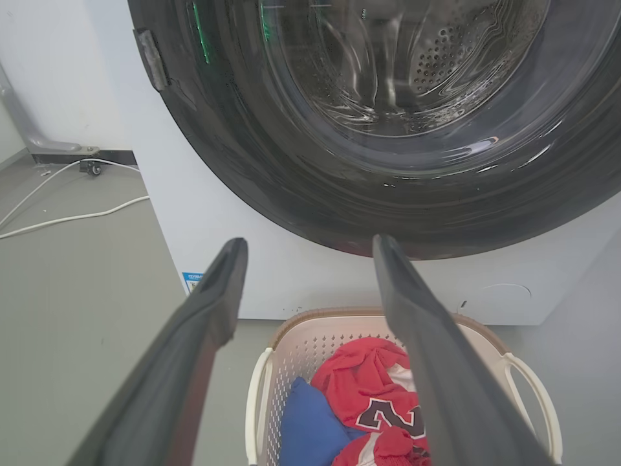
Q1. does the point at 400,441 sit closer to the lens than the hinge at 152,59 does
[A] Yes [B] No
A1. B

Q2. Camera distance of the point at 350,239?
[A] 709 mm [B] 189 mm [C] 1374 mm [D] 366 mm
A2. D

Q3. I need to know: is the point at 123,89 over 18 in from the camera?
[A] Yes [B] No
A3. B

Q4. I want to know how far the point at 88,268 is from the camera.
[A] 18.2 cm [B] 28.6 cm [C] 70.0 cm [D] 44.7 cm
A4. C

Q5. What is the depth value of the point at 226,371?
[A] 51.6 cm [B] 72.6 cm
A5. A

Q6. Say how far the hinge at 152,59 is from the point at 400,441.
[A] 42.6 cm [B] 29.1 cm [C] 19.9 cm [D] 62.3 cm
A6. A

